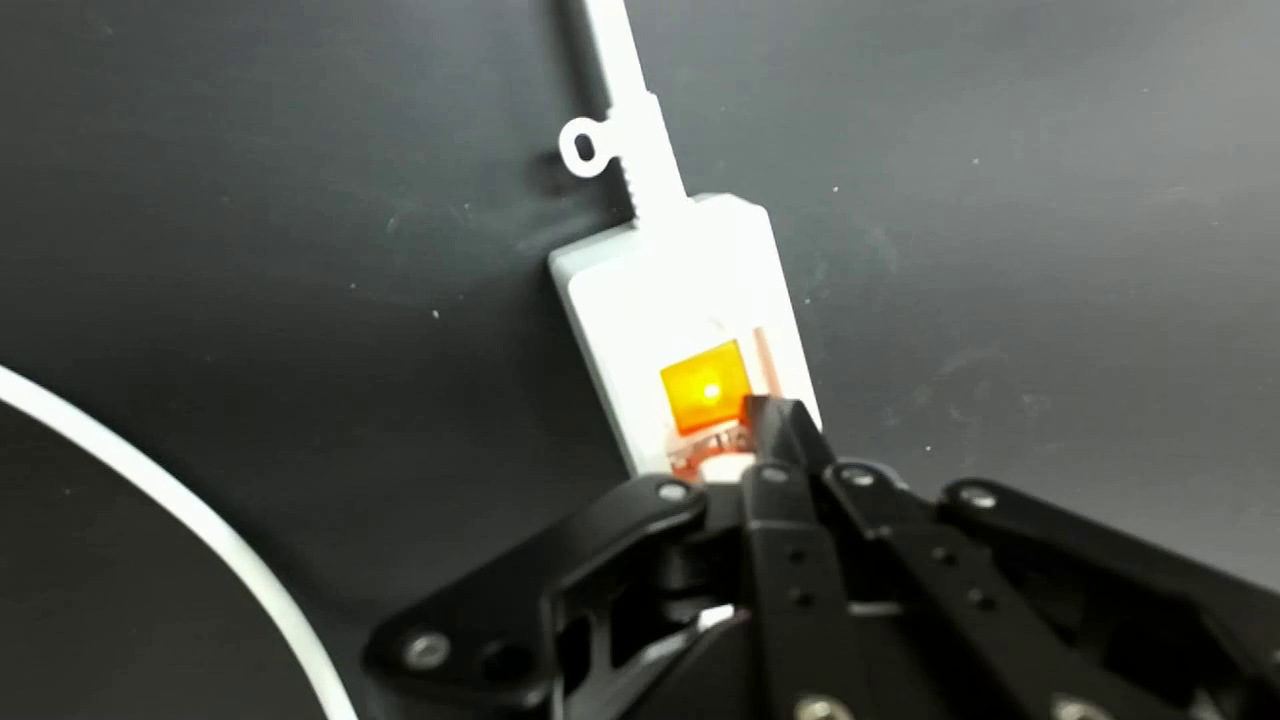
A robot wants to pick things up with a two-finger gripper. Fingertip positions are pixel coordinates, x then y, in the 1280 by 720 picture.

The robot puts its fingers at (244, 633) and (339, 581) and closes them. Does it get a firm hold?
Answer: Yes

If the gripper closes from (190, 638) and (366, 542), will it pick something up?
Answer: Yes

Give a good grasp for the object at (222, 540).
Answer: [[203, 583], [291, 525]]

